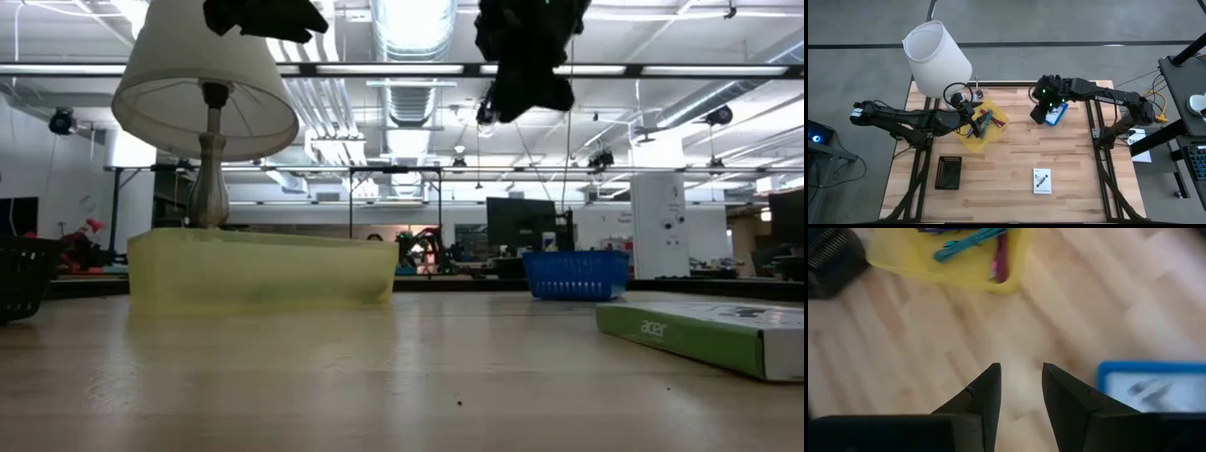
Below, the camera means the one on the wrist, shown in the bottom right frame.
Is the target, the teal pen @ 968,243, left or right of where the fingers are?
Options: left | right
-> left
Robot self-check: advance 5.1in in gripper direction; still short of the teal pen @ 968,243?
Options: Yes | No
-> Yes
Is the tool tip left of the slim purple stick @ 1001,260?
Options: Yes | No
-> No
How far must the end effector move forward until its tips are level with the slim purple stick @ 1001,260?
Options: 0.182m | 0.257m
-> 0.257m
